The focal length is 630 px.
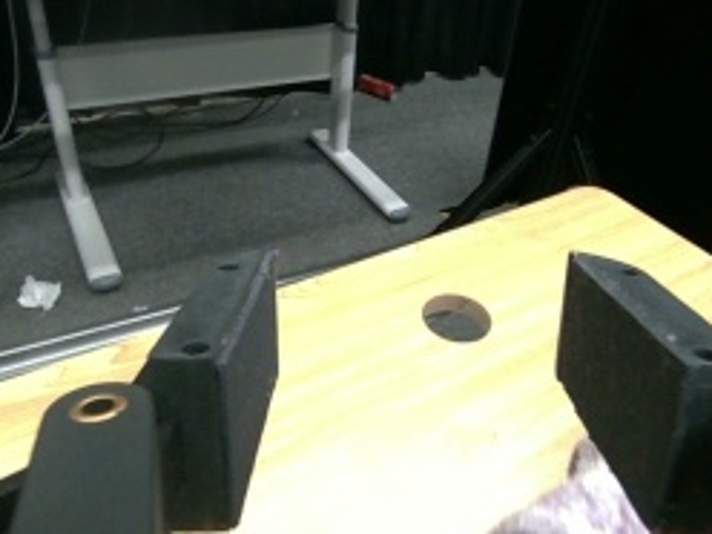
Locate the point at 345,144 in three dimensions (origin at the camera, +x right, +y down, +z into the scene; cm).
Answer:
(-3.0, -35.5, 182.0)

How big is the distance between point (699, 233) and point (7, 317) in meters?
1.439

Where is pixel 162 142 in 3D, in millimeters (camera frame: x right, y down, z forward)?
(-575, -370, 1850)

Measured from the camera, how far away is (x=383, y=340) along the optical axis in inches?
16.64

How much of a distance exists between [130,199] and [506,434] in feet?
4.717

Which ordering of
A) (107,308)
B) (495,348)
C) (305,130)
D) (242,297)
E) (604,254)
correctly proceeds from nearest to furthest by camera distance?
(242,297), (495,348), (604,254), (107,308), (305,130)

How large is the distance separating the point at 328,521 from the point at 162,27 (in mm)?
1781

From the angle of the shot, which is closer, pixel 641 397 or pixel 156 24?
pixel 641 397

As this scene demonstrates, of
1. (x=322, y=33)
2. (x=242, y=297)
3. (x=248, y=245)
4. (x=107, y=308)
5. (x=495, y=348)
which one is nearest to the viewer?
(x=242, y=297)

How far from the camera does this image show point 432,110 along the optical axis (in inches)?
86.84

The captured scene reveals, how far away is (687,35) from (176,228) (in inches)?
47.36

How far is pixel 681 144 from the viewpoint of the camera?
4.261 ft

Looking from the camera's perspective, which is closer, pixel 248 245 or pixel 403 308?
pixel 403 308

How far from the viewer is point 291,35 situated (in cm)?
162.9

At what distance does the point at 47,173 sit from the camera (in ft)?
5.481

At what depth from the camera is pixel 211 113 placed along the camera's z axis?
2016mm

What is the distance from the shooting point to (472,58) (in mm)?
2480

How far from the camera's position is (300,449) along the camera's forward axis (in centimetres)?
35.2

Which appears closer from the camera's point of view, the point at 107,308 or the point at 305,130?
the point at 107,308

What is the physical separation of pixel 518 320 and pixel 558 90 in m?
1.119

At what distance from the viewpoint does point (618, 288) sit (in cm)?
9.0

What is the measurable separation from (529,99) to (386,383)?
1.244m

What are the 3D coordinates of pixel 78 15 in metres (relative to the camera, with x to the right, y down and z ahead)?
(-0.706, -0.640, 1.581)
